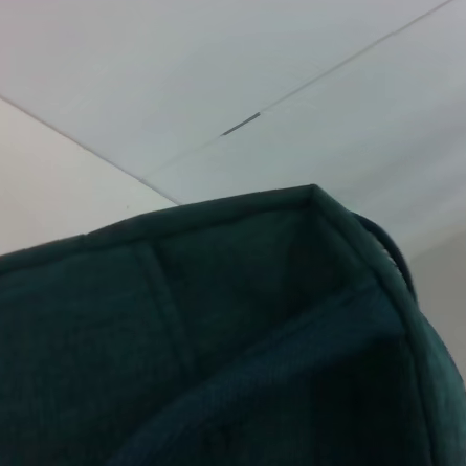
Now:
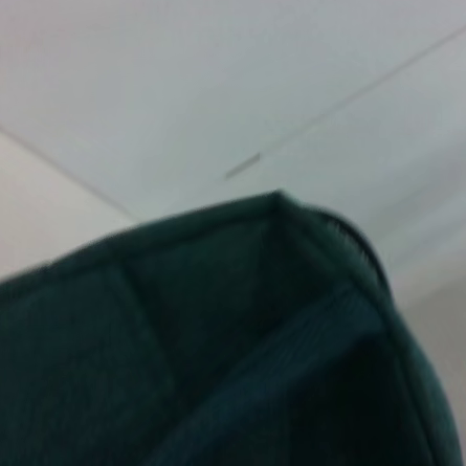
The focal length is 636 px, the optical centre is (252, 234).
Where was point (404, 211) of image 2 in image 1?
[408, 168]
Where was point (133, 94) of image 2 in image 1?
[123, 49]
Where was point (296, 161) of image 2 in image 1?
[297, 119]
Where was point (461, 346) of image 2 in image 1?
[460, 301]
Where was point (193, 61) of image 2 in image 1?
[186, 15]
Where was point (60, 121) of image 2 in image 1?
[46, 77]
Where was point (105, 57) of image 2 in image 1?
[91, 10]
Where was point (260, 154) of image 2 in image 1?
[258, 111]
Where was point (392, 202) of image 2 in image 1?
[396, 160]
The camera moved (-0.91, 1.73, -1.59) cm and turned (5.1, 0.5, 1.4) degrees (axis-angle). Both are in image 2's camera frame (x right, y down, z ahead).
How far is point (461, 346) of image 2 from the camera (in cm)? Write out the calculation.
Same point in image 1: (460, 301)
Lens distortion: small
Without the rotation = (460, 301) rotated by (-5.1, -0.5, -1.4) degrees = (459, 354)
Parallax in y = 354 - 346 = 8 px, too small to triangulate
Estimated depth: about 156.1 cm
